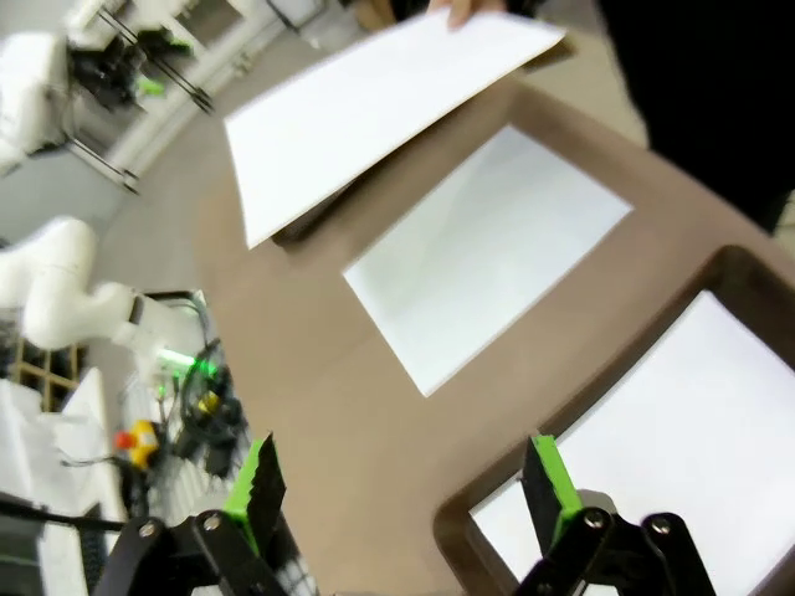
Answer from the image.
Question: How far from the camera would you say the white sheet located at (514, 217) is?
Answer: It's about 48.8 centimetres away.

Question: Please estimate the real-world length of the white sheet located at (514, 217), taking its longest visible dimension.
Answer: I'd say 29.4 centimetres.

